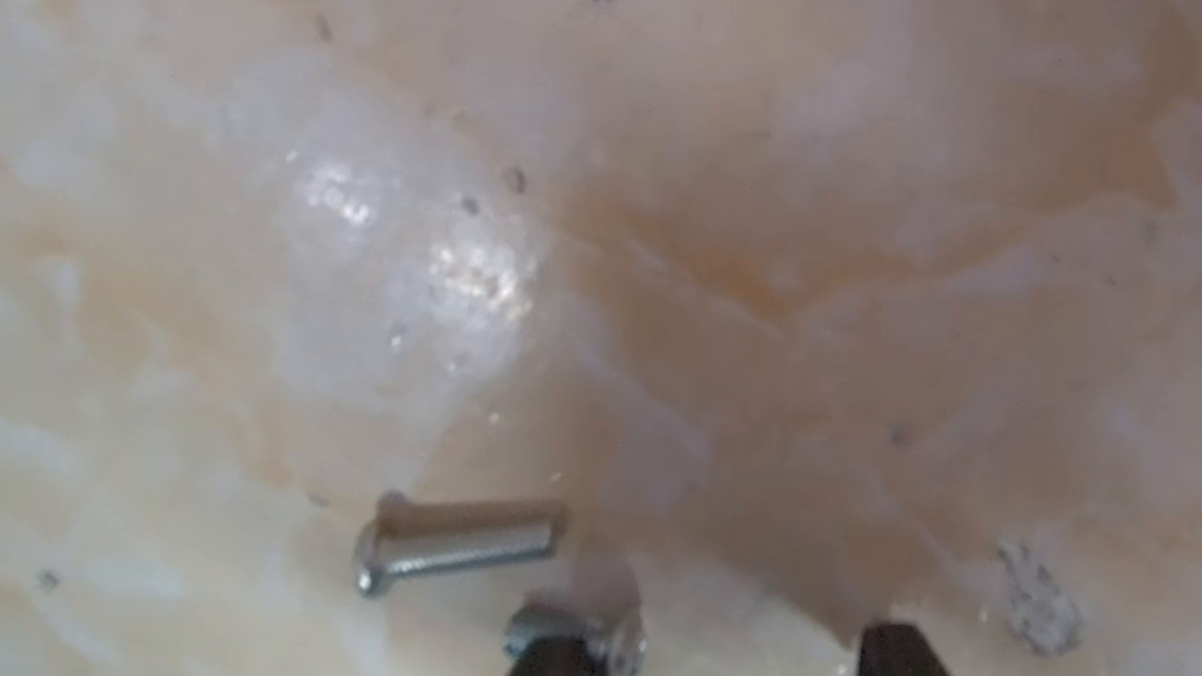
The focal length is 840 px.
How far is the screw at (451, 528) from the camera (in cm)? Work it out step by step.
Actual size ≈ 2.5 cm
Edge pixels: (355, 550), (558, 504)
Size in pixels = sqrt((558 - 355)^2 + (550 - 504)^2) = 208 px
Depth = focal length * actual size / size in pixels = 840 * 2.5 / 208 = 10.1 cm
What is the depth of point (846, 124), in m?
0.086
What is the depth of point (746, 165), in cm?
8.7
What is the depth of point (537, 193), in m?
0.088
